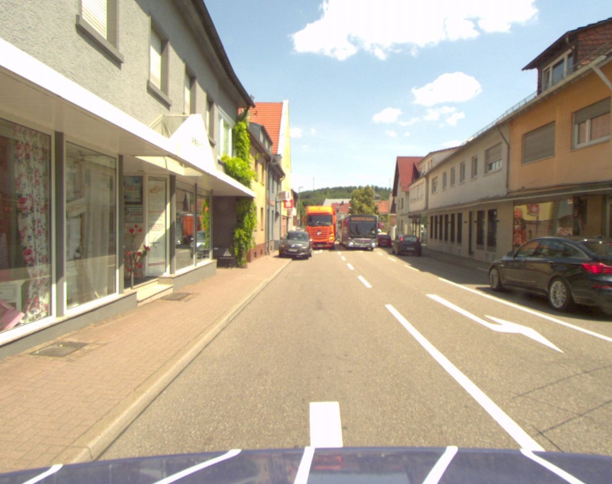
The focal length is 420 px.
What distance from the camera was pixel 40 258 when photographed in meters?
5.33

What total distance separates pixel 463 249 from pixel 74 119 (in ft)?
84.7

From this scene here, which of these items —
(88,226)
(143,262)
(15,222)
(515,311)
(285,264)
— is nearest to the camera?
(15,222)

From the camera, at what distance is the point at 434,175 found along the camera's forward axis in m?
36.2

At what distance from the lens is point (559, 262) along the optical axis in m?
8.85

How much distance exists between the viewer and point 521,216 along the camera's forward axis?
17967 millimetres

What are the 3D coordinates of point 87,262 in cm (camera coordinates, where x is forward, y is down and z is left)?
(698, 33, 362)

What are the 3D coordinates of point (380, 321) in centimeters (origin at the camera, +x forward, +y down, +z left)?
(784, 147, -138)

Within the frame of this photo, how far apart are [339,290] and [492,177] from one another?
13.7 meters

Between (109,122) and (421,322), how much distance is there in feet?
19.4

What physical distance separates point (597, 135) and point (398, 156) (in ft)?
148

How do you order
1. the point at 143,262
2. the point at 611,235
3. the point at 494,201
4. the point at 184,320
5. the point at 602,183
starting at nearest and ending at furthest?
the point at 184,320
the point at 143,262
the point at 602,183
the point at 611,235
the point at 494,201

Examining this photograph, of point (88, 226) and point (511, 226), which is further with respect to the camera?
point (511, 226)

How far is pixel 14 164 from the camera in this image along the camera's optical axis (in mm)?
5960

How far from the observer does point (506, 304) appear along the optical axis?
9.91m

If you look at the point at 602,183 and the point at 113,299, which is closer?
the point at 113,299

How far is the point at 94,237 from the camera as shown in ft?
23.1

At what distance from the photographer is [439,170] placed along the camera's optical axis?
34.2 m

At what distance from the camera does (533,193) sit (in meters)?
17.1

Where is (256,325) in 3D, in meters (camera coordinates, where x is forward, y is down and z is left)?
(7.87, 1.55, 0.93)

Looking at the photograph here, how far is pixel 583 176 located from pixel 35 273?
15.3 metres

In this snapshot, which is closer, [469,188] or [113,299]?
[113,299]

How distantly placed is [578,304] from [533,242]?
11.7 meters
